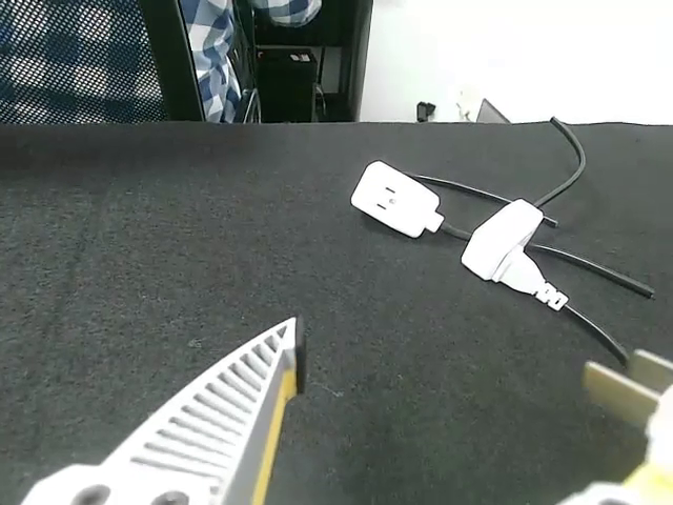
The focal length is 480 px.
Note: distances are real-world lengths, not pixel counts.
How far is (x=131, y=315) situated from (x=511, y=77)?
1125mm

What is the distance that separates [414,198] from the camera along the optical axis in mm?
287

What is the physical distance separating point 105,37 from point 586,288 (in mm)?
421

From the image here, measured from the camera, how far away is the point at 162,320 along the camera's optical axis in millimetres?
231

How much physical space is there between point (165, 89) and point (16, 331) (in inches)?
11.22

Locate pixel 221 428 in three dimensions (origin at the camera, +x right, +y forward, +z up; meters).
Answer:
(-0.020, 0.092, -0.035)

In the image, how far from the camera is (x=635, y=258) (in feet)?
0.976

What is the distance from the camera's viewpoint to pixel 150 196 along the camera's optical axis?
0.306m

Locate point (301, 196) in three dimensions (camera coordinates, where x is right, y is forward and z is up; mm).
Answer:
(-16, 319, 35)

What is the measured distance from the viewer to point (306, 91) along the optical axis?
1326 mm

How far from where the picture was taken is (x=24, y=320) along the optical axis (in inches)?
8.87

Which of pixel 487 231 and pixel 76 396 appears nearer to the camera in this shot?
pixel 76 396

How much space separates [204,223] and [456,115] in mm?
1250

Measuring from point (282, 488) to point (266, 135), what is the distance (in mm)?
271

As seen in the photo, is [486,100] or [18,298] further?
[486,100]

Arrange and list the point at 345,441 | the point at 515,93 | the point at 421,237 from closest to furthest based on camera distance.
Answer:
the point at 345,441, the point at 421,237, the point at 515,93

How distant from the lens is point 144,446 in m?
0.085

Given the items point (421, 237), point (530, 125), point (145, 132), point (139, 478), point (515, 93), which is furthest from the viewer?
point (515, 93)

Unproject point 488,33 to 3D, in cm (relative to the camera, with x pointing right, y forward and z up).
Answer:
(40.5, 119.2, 53.3)

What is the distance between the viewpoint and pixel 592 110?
0.923 m

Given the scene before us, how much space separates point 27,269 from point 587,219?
34.3 centimetres

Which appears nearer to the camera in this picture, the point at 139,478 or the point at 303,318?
the point at 139,478

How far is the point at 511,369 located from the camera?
0.225 m
